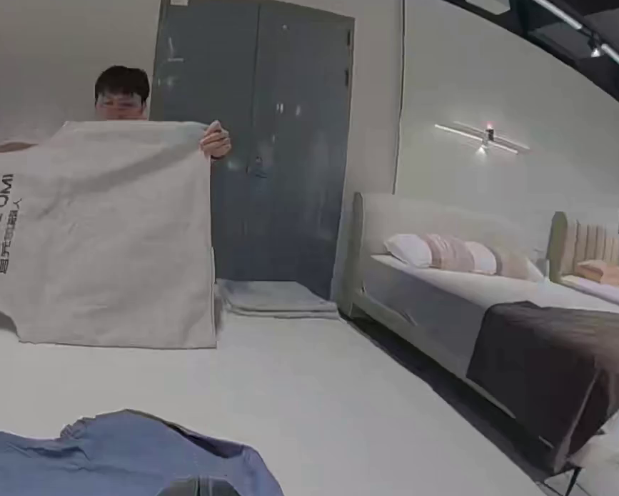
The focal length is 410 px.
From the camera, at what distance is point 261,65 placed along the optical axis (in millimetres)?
2756

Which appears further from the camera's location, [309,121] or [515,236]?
[515,236]

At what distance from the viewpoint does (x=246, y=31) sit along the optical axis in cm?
268.9

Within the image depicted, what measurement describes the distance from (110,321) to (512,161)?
12.547 ft

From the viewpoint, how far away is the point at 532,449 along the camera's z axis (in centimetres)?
130.4

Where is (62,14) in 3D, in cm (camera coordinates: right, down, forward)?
(-159.3, -173.5, 221.8)

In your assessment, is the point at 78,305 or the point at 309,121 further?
the point at 309,121

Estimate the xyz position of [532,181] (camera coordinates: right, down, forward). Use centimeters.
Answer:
(221.6, -69.2, 369.5)

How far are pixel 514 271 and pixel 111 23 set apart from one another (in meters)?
3.41

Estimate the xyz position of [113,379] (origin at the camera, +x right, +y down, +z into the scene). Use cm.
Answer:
(-29.0, 19.5, 53.3)

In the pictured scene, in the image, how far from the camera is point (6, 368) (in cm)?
48.3

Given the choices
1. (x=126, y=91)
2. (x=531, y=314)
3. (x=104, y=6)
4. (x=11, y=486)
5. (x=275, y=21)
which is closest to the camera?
(x=11, y=486)

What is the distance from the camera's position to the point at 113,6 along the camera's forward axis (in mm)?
2340

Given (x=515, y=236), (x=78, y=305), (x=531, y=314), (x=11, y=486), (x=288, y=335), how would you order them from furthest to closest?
(x=515, y=236) > (x=531, y=314) > (x=288, y=335) > (x=78, y=305) > (x=11, y=486)

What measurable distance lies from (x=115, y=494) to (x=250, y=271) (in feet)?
8.70

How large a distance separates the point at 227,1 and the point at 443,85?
1826 millimetres

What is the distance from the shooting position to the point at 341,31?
2.92 m

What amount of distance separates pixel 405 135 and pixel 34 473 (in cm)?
325.8

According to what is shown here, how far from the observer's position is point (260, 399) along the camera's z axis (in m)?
0.56

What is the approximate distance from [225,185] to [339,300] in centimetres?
122.5

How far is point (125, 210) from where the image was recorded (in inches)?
32.05

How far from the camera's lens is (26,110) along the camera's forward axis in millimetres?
2205

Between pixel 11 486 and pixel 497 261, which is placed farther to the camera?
pixel 497 261
